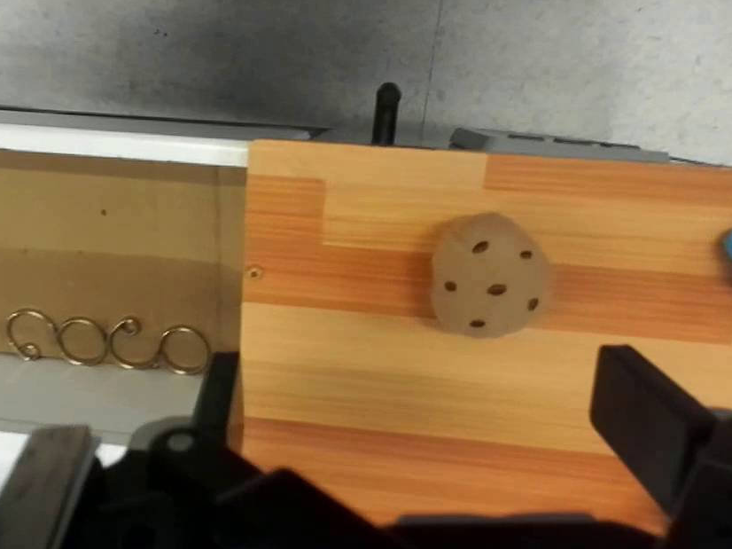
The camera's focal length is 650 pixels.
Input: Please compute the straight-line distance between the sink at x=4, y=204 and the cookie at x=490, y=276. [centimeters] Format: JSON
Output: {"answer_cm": 30.6}
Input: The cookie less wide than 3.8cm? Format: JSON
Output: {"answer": false}
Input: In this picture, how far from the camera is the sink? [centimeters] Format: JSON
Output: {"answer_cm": 41.3}
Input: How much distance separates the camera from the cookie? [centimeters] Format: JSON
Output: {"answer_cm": 28.5}
